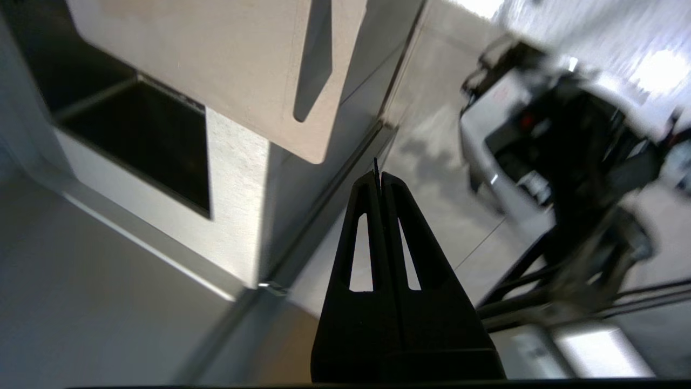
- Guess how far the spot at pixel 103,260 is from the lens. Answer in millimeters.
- Its depth is about 705 millimeters.
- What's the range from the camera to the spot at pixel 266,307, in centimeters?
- Close to 78.5 centimeters.
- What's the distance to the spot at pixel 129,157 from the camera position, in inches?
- Somewhere near 26.3 inches.
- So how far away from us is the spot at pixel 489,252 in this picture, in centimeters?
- The depth is 129.9 centimeters.
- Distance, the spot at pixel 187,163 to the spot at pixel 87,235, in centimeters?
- I get 27.6 centimeters.
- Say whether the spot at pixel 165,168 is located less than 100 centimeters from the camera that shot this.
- yes
